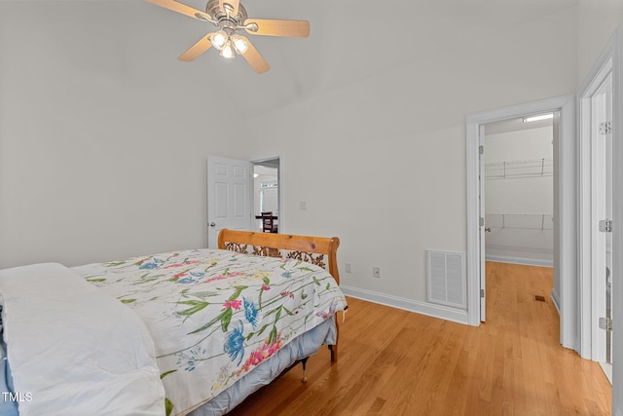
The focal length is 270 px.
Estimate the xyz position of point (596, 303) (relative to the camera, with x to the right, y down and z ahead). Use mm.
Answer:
(2032, 681, 1892)

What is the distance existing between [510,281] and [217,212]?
4416 millimetres

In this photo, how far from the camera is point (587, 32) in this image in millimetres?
1829

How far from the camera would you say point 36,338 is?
73cm

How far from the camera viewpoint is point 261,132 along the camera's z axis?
433cm

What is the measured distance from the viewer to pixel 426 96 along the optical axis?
279cm

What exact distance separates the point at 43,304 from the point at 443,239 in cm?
289

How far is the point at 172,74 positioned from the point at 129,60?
503 mm

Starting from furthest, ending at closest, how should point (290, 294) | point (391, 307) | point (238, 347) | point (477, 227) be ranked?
point (391, 307)
point (477, 227)
point (290, 294)
point (238, 347)

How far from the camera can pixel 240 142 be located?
14.7 ft

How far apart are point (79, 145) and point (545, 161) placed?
274 inches

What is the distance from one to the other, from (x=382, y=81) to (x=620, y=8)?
1.96 m

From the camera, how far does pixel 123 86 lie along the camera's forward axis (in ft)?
10.3

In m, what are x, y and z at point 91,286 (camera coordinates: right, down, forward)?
(-0.99, 0.35, 1.19)

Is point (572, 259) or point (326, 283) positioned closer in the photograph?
point (326, 283)

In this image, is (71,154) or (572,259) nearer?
(572,259)

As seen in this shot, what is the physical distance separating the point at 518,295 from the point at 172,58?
211 inches

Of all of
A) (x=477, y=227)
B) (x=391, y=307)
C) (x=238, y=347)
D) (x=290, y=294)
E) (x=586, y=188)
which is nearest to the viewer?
(x=238, y=347)

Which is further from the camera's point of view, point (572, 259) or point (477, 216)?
point (477, 216)

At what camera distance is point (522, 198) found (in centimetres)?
504

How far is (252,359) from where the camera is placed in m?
1.22

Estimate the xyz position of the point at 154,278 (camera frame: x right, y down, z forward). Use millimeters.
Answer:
(-895, 399, 1510)

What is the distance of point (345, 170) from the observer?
3375mm
